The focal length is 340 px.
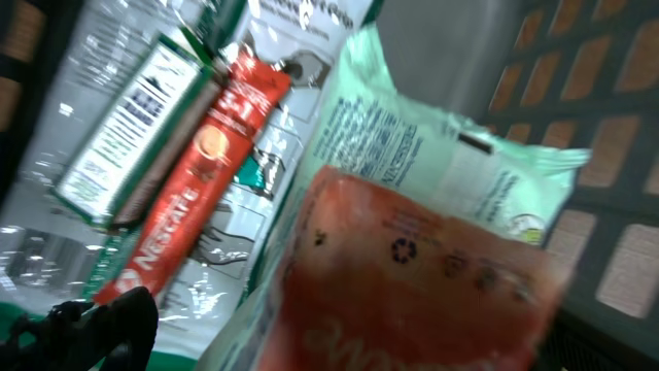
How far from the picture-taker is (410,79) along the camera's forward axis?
7.72 inches

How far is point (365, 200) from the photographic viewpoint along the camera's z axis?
2.61 inches

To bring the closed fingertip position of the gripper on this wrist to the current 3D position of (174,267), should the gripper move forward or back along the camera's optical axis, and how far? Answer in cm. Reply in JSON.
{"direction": "forward", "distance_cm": 8.1}

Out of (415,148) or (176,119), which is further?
(176,119)

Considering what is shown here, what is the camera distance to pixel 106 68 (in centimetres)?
17.2

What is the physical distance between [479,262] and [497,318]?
0.036ft

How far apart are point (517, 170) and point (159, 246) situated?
164 millimetres

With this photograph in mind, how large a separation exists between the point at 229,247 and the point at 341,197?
137mm

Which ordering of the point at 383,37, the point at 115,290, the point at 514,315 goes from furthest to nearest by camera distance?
the point at 383,37, the point at 115,290, the point at 514,315

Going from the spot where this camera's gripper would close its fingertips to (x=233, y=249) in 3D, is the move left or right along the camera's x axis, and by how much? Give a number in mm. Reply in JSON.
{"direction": "left", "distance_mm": 53}

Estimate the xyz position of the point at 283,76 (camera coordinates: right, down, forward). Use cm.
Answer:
(-2.5, -5.9, 17.9)

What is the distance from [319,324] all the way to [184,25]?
175 mm

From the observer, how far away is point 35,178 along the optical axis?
0.563 ft

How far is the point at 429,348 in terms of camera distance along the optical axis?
62mm

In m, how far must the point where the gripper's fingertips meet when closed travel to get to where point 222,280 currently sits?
0.111

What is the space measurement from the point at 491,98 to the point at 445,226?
0.145 m

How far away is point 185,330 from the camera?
0.189 m

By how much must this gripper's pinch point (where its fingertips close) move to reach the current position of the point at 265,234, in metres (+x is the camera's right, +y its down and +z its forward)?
(-0.035, -0.007, 0.092)

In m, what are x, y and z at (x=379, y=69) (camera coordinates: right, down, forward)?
(0.014, -0.034, 0.096)

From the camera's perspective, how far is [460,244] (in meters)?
0.065

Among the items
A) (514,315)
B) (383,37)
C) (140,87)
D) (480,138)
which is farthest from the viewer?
(383,37)

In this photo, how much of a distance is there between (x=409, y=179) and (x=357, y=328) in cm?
4.4

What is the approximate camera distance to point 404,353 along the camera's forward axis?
0.062m

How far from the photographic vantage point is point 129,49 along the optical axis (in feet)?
0.566

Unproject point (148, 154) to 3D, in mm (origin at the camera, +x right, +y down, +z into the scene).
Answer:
(-85, -15, 156)

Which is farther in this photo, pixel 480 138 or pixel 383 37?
pixel 383 37
